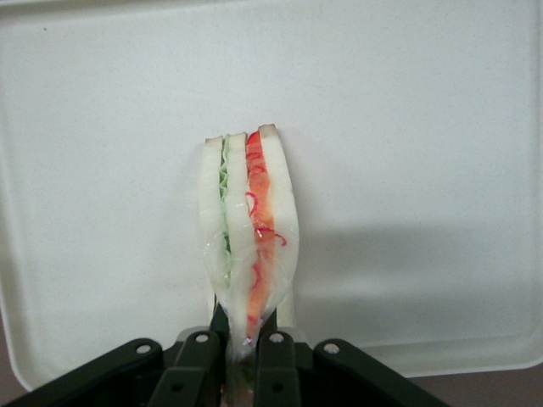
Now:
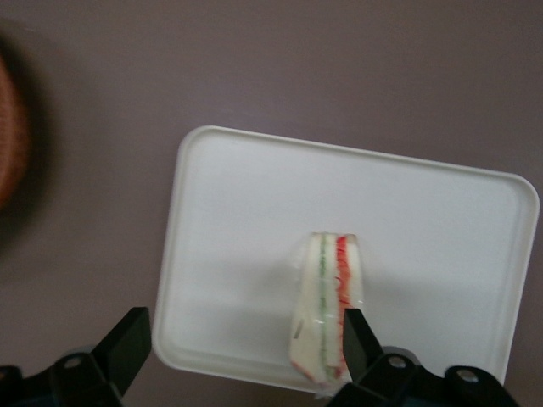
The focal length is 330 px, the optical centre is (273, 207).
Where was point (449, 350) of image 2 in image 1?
[469, 269]
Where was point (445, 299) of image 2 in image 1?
[445, 191]
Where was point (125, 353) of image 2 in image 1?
on the gripper
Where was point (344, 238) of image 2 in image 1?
[257, 133]
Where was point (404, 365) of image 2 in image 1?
on the gripper
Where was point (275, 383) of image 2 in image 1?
hidden
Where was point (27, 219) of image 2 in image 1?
out of view
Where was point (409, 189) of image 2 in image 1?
[343, 27]
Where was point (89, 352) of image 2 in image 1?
on the gripper
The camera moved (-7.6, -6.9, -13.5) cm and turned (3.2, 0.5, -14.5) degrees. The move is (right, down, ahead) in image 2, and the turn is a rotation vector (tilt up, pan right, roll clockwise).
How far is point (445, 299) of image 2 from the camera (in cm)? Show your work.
Match in image 1: (445, 191)
Lens distortion: small
With the camera's turn undone = (445, 191) rotated by (-3.2, -0.5, 14.5) degrees = (438, 252)
Disparity in y = 252 - 299 = -47 px
Pixels from centre = 252 - 207 = 45 px
Depth = (focal length * move down - pixels from centre * move ahead) / disparity = (330 * (-6.9) - 45 * (-13.5)) / (-47) = (-2277 - (-607.5)) / (-47) = -1669.5 / (-47) = 35.5 cm
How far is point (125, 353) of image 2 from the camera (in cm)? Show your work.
Match in image 1: it moves with the camera, so can't triangulate
Estimated depth ~ 12.3 cm
